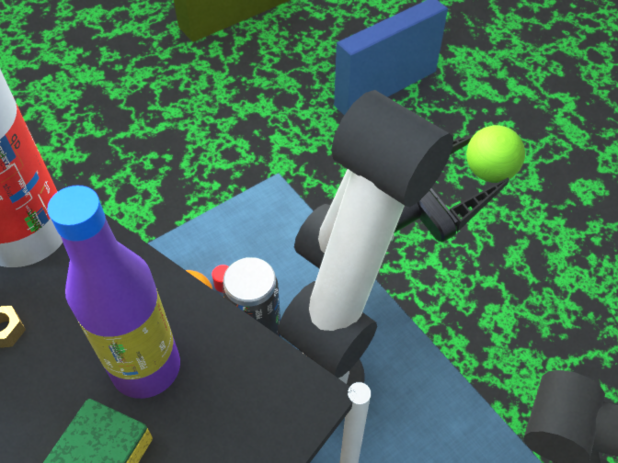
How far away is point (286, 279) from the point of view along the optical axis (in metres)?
1.04

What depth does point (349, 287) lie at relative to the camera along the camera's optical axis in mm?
729

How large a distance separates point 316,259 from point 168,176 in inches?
48.85

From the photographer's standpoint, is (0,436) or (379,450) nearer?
(0,436)

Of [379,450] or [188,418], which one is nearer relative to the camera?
[188,418]

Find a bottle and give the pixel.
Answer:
[114,298]

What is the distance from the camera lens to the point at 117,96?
7.379 feet

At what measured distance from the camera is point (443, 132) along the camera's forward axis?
624mm

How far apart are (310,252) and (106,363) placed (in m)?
0.39

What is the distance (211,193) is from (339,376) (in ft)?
4.24

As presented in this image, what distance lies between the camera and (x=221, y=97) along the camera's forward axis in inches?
88.55

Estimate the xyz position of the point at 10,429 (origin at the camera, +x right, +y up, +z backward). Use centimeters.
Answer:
(-24.5, -16.3, -59.0)

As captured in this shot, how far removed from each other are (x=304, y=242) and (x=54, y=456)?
0.44 m

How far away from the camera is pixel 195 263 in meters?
1.06

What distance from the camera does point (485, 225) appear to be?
195.9 centimetres

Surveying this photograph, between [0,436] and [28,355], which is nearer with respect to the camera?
[0,436]

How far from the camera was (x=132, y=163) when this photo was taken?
2088mm

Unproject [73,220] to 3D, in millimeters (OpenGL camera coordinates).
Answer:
(-140, 6, -427)
